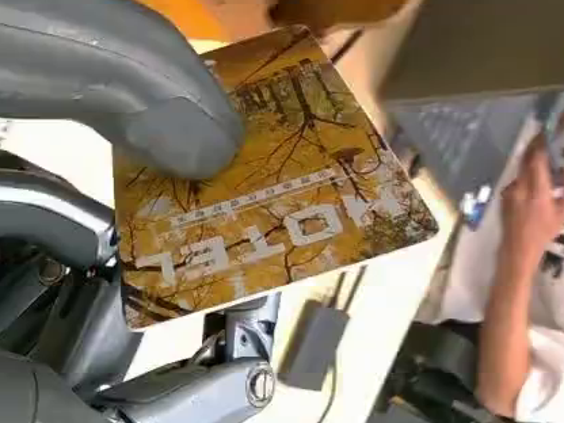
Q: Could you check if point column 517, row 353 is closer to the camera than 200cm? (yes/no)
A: Yes.
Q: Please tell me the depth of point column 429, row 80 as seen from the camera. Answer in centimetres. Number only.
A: 43.1
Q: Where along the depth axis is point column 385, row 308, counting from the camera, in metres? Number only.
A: 0.590
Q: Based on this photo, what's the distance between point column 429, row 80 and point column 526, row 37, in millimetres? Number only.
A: 75
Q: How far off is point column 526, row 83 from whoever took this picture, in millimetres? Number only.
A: 350
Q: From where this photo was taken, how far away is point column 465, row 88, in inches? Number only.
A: 15.5
